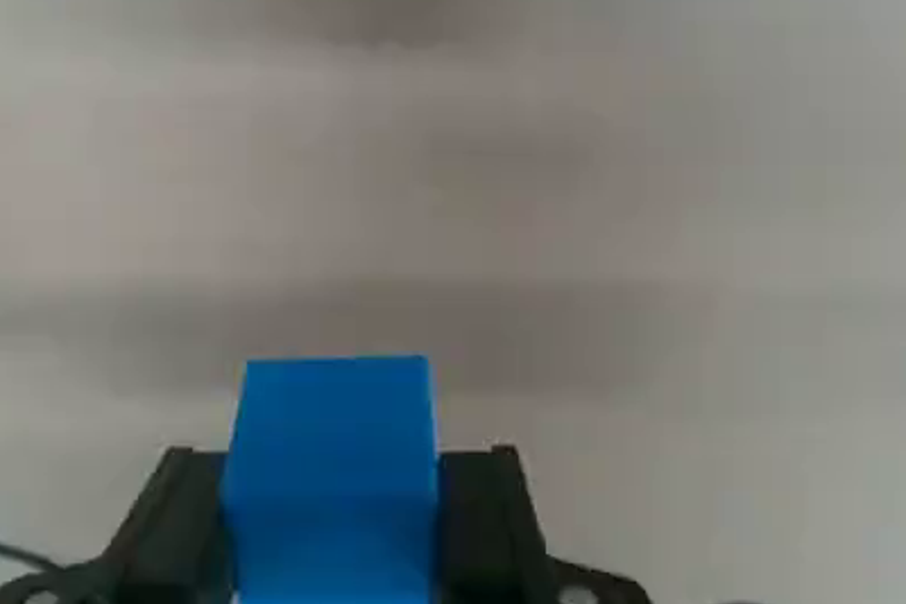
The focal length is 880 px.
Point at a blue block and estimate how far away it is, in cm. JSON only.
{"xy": [329, 482], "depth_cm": 12.3}
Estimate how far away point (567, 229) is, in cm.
21.7
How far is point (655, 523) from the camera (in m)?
0.25
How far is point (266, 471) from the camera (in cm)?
12.5
